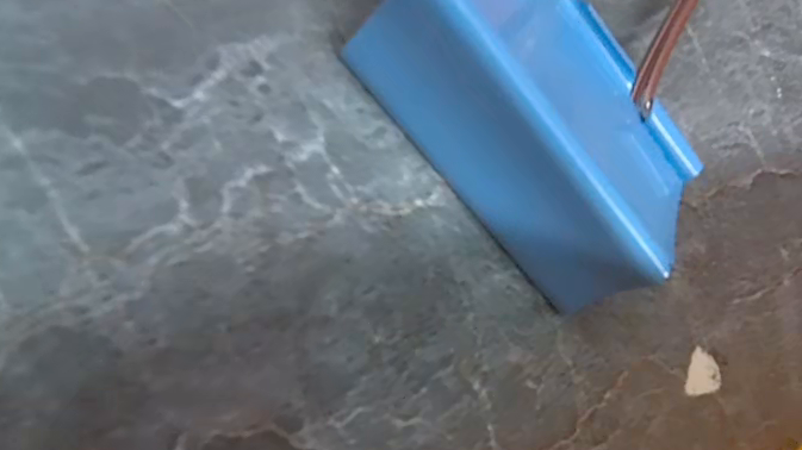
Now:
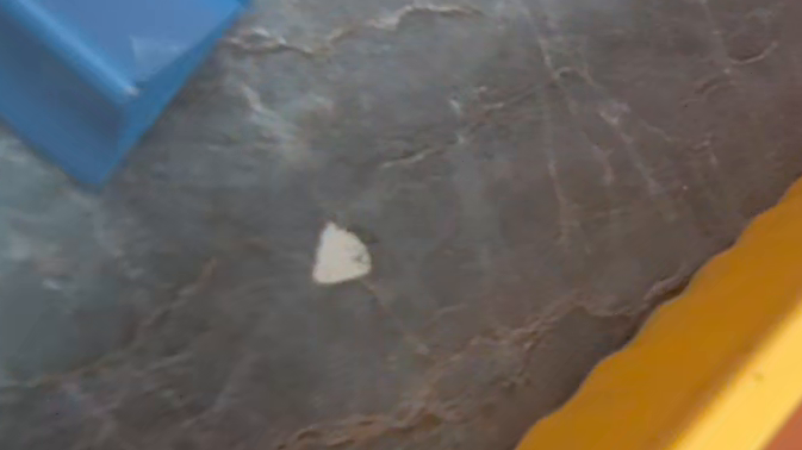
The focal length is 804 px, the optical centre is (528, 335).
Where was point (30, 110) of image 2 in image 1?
[554, 259]
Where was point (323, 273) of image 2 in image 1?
[691, 387]
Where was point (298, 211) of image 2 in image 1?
[679, 335]
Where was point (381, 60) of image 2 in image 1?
[739, 213]
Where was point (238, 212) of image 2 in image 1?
[642, 334]
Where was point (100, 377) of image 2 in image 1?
out of view
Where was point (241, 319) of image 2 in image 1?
[638, 420]
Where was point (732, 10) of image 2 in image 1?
out of view
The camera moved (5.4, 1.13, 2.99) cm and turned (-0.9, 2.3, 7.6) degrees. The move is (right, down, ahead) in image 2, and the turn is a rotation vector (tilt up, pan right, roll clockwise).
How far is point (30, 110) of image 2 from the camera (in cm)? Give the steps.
Same point in image 1: (554, 259)
Lens distortion: small, but non-square pixels can throw off triangulation
Depth by eye ≈ 9.1 cm
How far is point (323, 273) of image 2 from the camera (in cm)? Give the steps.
Same point in image 1: (691, 387)
Lens distortion: small
Corrected for the turn = (691, 387) rotated by (0.9, -2.3, -7.6) degrees = (662, 354)
Shift in x = 662 − 323 = 339 px
Pixels from centre = 662 − 528 = 134 px
Depth = (focal length × move right − pixels from centre × move ahead) / shift = (804 × 5.4 − 134 × 2.99) / 339 = (4341.6 − 400.66) / 339 = 3940.94 / 339 = 11.6 cm
